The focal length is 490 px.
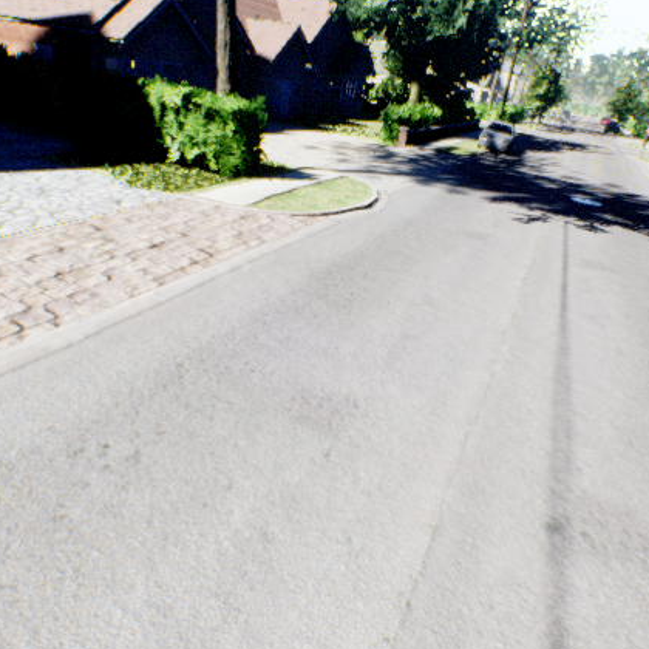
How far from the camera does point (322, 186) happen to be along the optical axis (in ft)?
46.1

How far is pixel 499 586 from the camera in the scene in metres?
3.78

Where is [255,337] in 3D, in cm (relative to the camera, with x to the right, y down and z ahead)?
(-85, 13, 646)

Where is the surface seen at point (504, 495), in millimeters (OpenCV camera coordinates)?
(1627, 1496, 4533)

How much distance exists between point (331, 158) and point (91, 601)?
58.0ft

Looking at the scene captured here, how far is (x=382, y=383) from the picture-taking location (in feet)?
19.2

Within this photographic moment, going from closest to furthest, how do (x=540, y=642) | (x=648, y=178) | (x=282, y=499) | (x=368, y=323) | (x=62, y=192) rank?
1. (x=540, y=642)
2. (x=282, y=499)
3. (x=368, y=323)
4. (x=62, y=192)
5. (x=648, y=178)

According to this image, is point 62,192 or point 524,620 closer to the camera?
point 524,620

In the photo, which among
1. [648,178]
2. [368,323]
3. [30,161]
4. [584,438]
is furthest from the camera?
[648,178]

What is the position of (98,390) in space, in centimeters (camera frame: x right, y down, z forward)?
(-224, 61, 527)

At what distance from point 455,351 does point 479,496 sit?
97.7 inches

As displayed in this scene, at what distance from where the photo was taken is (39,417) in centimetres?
486

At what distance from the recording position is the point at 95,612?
3.43 metres

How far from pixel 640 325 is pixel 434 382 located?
454 cm

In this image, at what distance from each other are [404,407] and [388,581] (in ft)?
6.65

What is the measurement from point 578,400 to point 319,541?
3721 mm

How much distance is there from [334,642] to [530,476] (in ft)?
7.88

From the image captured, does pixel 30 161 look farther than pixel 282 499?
Yes

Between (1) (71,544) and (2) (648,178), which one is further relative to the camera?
(2) (648,178)

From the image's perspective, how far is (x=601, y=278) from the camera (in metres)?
9.90

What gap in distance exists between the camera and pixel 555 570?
391 centimetres

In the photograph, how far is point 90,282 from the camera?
23.7 feet

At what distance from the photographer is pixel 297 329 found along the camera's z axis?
673 centimetres
